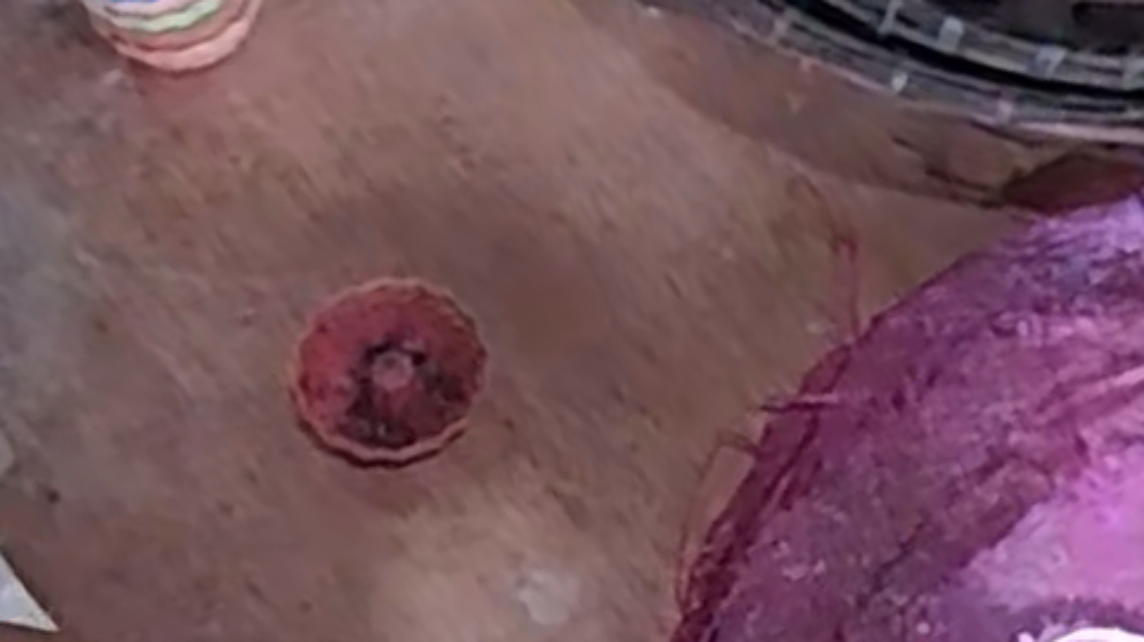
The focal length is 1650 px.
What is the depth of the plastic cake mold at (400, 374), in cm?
54.6
